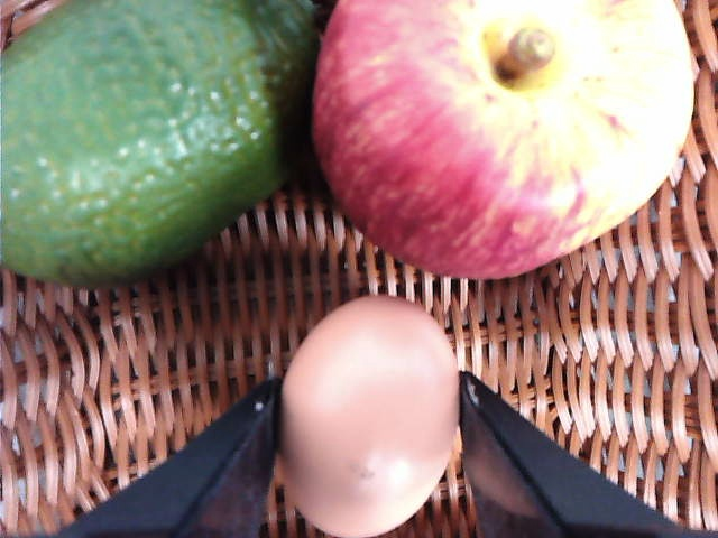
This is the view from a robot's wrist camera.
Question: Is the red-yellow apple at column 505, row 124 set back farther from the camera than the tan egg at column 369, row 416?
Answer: no

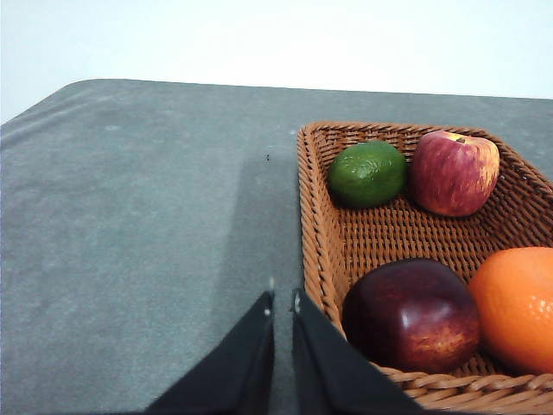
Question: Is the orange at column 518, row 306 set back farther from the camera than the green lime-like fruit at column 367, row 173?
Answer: no

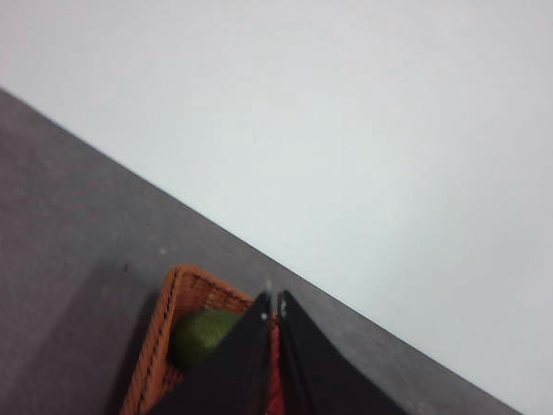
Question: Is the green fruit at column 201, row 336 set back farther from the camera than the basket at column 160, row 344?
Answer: yes

